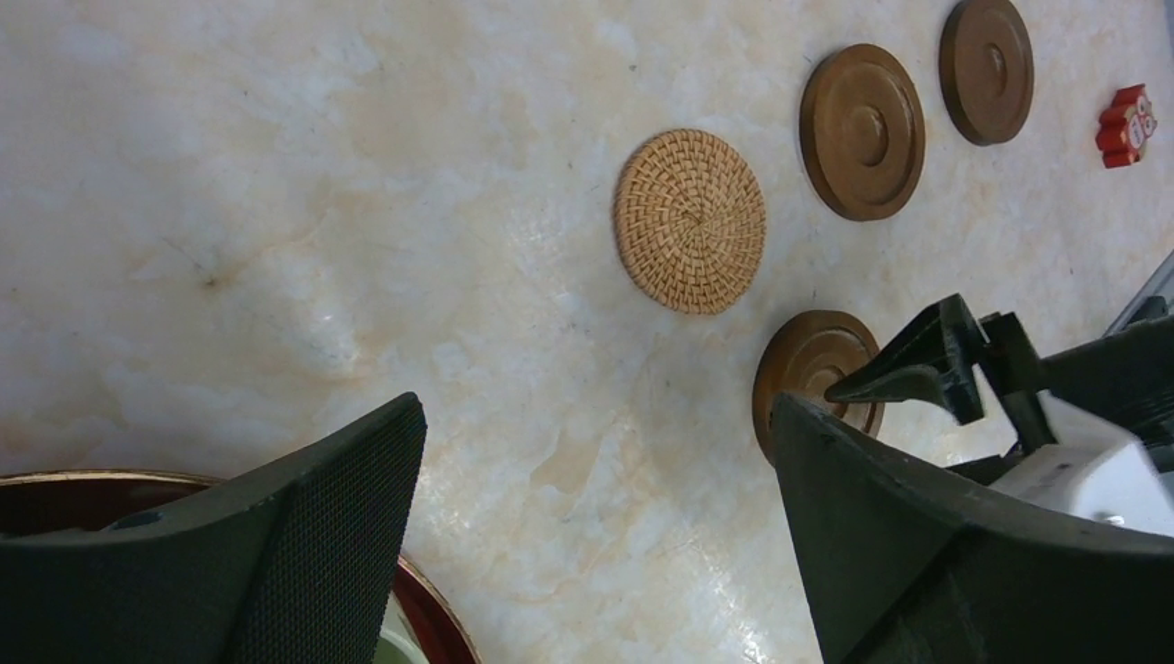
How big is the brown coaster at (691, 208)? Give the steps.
True span ~ 9.7 cm
Opposite edges: (690, 130), (690, 313)
Span in pixels = 313 - 130 = 183 px
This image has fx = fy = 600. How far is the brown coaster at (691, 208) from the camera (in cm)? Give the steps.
Depth = focal length * true span / span in pixels = 600 * 9.7 / 183 = 31.8 cm
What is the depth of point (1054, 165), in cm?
51.4
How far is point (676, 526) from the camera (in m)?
0.329
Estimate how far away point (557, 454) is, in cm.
29.2
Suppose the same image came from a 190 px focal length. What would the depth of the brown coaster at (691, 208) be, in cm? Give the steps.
Depth = focal length * true span / span in pixels = 190 * 9.7 / 183 = 10.1 cm
